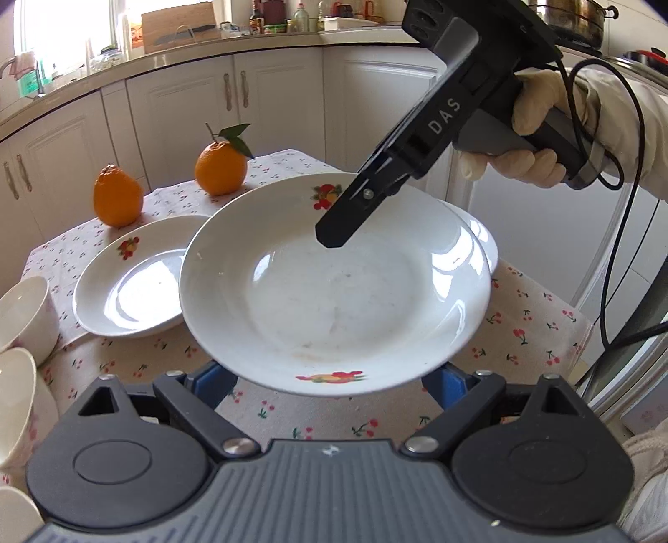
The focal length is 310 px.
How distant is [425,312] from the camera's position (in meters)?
0.167

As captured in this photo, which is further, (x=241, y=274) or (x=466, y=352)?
(x=466, y=352)

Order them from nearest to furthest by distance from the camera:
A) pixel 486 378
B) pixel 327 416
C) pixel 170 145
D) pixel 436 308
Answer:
pixel 486 378 < pixel 436 308 < pixel 327 416 < pixel 170 145

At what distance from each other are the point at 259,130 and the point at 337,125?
1.040ft

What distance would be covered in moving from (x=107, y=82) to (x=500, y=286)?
1.084 meters

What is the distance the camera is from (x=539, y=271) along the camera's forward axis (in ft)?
2.356

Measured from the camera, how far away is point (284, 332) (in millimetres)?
162

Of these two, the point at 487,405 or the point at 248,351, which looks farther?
the point at 248,351

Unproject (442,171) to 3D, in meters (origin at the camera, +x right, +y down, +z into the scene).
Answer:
(0.337, -0.330, 0.851)

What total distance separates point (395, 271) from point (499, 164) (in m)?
0.098

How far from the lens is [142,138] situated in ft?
2.677

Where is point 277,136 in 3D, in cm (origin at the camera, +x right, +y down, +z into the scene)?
(-21.0, -56.8, 111.9)

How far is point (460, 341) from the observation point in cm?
12.1

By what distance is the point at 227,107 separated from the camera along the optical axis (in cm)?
93.9

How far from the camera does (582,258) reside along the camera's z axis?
0.588 m

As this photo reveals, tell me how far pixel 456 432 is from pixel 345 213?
0.111 metres

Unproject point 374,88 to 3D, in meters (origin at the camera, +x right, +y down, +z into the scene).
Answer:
(0.148, -0.649, 0.901)

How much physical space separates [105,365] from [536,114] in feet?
1.197

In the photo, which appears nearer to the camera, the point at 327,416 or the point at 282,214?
the point at 327,416

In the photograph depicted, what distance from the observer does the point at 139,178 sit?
0.882 meters

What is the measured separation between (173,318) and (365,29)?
3.275 ft

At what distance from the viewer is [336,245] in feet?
0.520

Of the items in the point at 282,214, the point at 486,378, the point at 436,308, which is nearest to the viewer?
the point at 486,378
